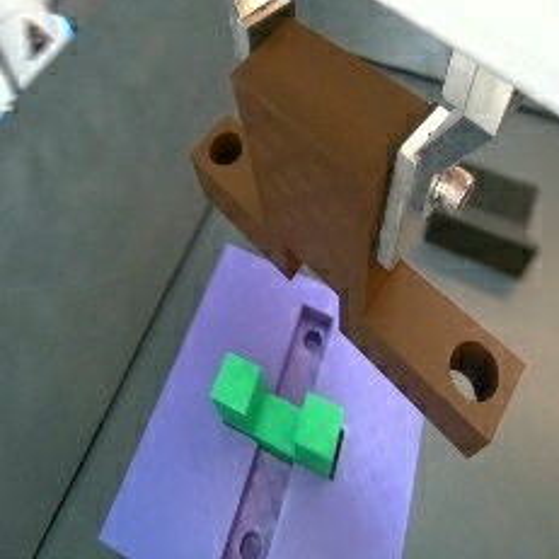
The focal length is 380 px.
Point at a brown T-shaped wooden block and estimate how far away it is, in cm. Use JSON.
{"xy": [306, 170], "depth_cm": 14.0}
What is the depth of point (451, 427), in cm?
17.6
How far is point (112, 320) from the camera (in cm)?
40.6
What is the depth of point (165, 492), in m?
0.316
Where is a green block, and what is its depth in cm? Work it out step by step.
Location: (318, 439)
Endpoints: (299, 430), (337, 438)
Size in the image = sqrt((337 - 299)^2 + (438 - 430)^2) = 39 px
Real size ≈ 2.8 cm
Distance = focal length * real size / size in the image = 380 * 2.8 / 39 = 27.3 cm
